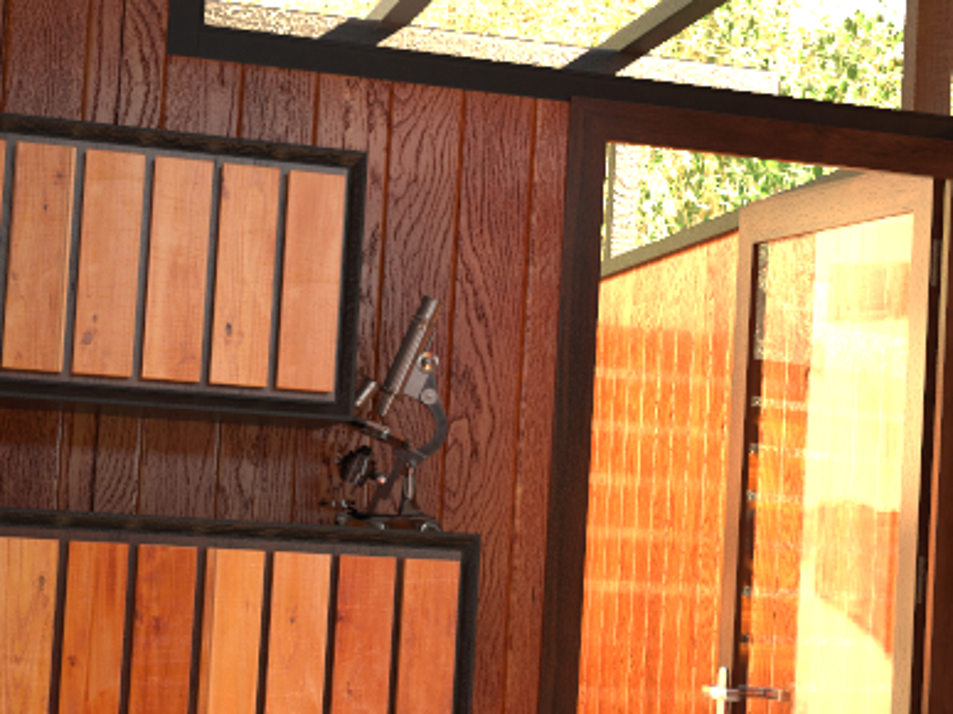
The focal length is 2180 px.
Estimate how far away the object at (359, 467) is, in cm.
324.7
